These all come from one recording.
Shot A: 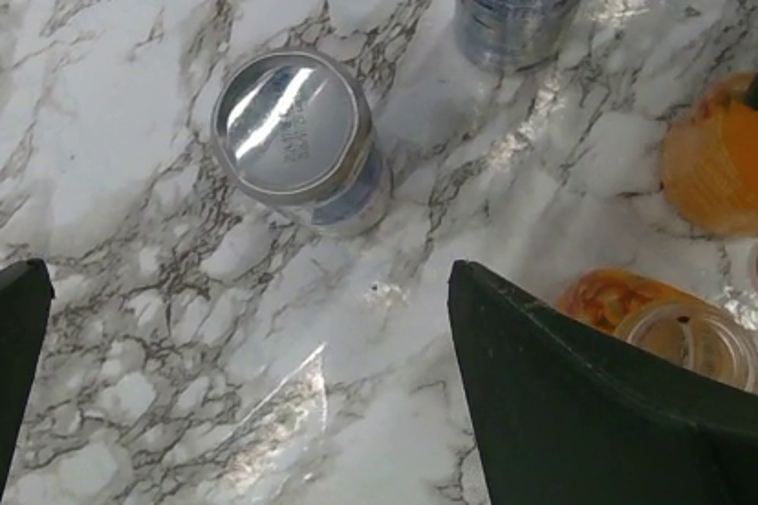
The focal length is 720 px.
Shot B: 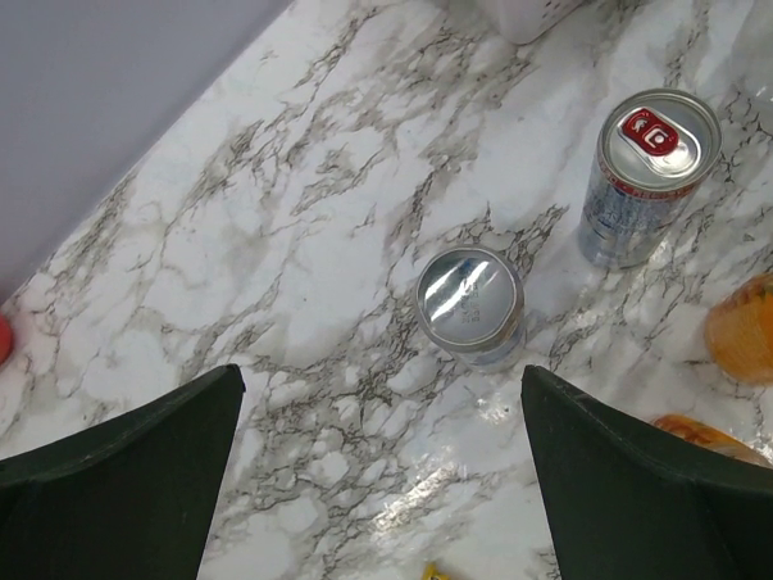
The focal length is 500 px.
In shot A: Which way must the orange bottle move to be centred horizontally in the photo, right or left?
Left.
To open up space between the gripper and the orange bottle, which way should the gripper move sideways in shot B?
Left.
